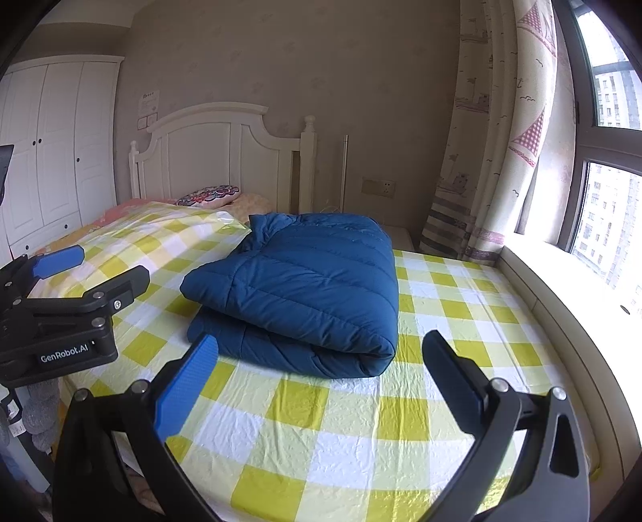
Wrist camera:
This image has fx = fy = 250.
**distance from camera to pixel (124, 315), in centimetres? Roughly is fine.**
About 31 centimetres.

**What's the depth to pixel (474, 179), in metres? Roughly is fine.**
Close to 0.78 metres.

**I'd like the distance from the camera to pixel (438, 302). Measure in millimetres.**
414 millimetres or so.

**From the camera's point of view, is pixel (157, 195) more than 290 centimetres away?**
no

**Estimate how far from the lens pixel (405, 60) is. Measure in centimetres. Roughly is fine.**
Roughly 89 centimetres from the viewpoint.

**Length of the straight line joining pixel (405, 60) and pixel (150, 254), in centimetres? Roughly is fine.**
My estimate is 137 centimetres.

